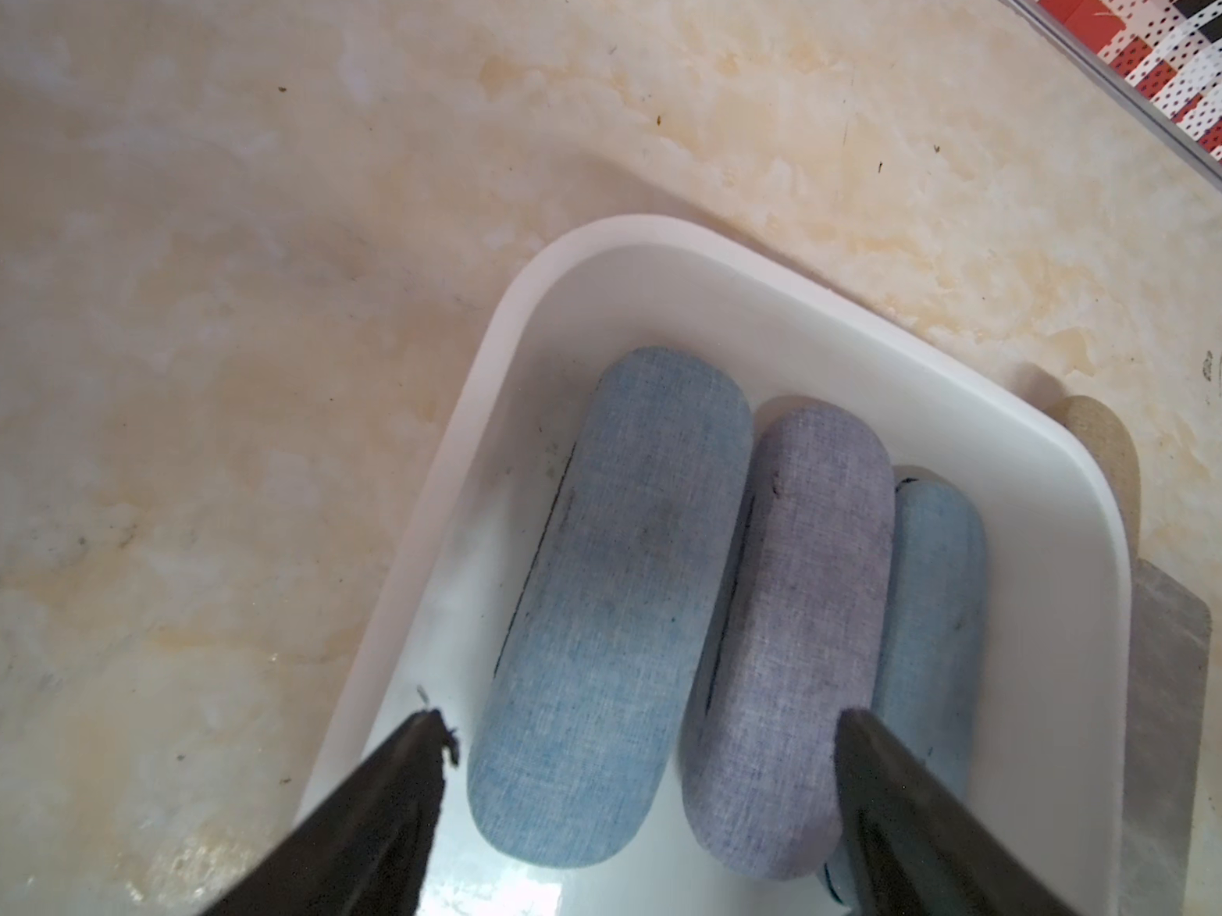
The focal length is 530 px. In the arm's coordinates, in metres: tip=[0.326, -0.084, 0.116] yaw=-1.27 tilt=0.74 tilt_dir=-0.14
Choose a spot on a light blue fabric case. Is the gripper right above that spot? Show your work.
Light blue fabric case: pixel (568, 754)
Spot straight below the gripper: (554, 666)
Error right in the picture ~ 0.005 m
Error up in the picture ~ -0.024 m
Picture right, in the arm's axes = (cos(yaw), sin(yaw)) = (cos(-1.27), sin(-1.27)) = (0.296, -0.955)
Picture up, in the arm's axes = (-sin(yaw), cos(yaw)) = (0.955, 0.296)
Move = error right * picture right + error up * picture up = 0.005 * (0.296, -0.955) + (-0.024) * (0.955, 0.296) = (-0.021, -0.012) m
Target = tip + move = (0.326, -0.084) + (-0.021, -0.012) = (0.305, -0.096) m
Distance to move = sqrt((-0.021)**2 + (-0.012)**2) = 0.024 m
Lined up (within 0.02 m)? 0.024 >= 0.02, so no
